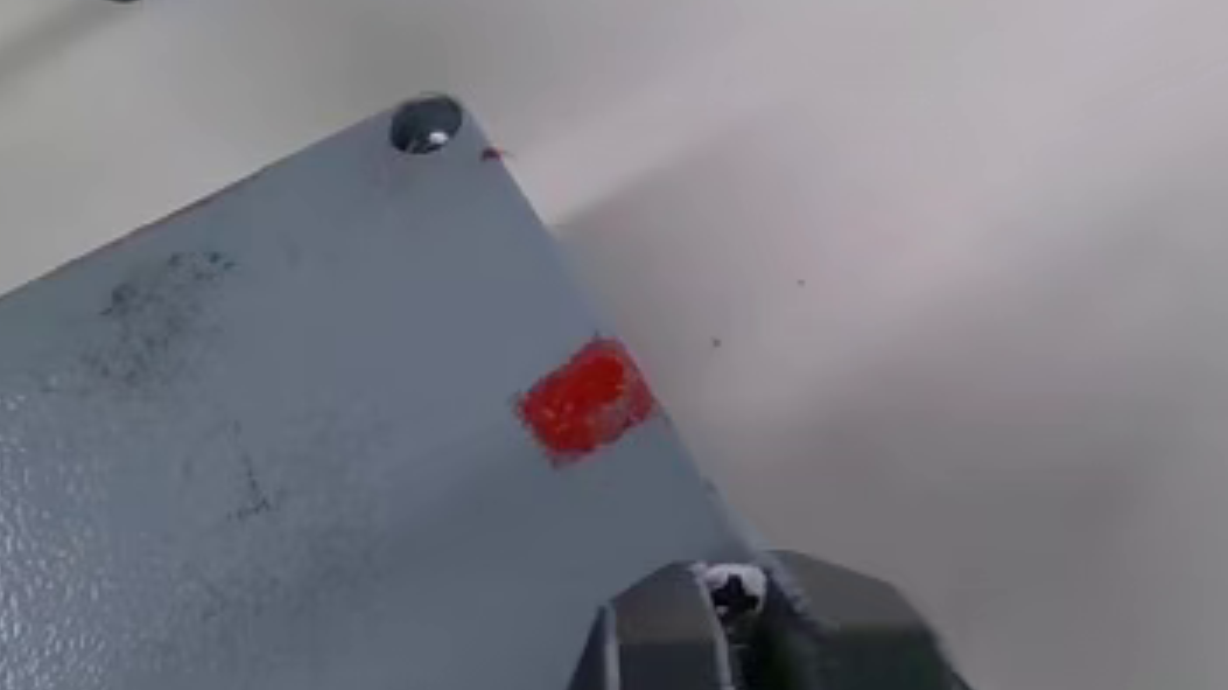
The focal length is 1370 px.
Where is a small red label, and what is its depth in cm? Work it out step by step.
Position in the image: (596, 394)
Endpoints: (536, 434), (635, 368)
Size in pixels = √((635 − 536)² + (434 − 368)²) = 119 px
Actual size ≈ 1.1 cm
Depth = focal length × actual size ÷ size in pixels = 1370 × 1.1 ÷ 119 = 12.7 cm
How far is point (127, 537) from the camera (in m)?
0.121
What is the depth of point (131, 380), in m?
0.128
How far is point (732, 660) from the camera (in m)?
0.079
